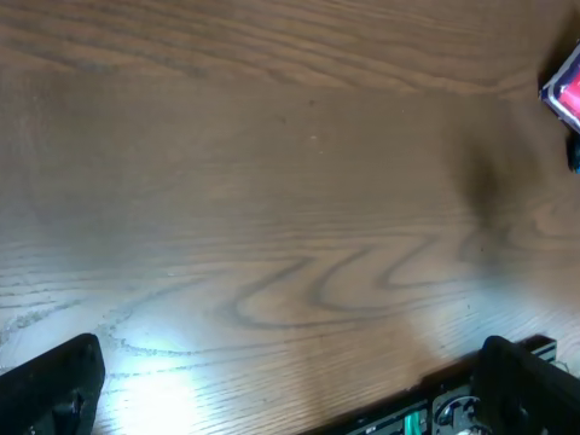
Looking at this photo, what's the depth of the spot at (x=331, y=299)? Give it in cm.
Around 44.4 cm.
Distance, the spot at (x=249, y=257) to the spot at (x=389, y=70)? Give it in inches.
Roughly 10.5 in in a straight line.
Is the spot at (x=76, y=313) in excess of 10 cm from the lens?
yes
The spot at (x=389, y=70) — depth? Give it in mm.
Somewhere near 450 mm.
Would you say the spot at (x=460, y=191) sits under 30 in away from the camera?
yes
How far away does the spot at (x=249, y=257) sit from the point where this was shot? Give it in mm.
Its depth is about 391 mm.
